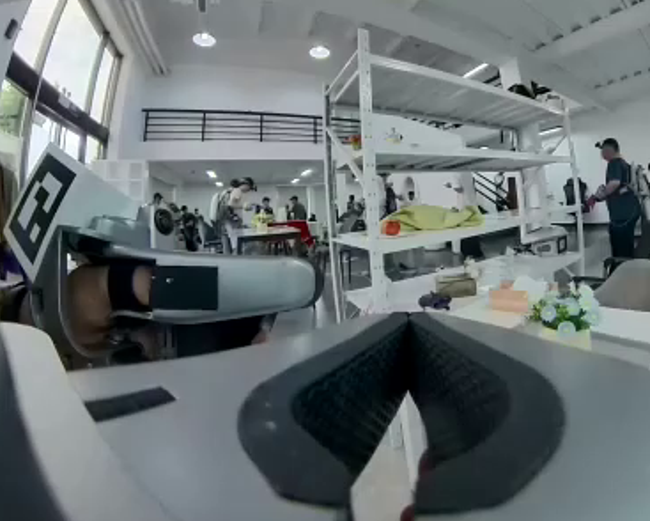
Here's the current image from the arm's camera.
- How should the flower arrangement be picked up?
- Gently by its pot, not the petals.
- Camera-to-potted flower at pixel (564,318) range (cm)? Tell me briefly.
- It's roughly 43.7 cm from the lens.
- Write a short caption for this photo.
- A gripper's dark fingertips meet in front of a white metal shelving unit in a bright, busy workspace.
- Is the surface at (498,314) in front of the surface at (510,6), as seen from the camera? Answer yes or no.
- yes
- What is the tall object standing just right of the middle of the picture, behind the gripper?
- It is a white metal shelving unit with several levels.
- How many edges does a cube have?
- Twelve edges.
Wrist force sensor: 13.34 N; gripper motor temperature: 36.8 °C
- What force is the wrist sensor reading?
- The wrist force sensor reads 13.34 N.
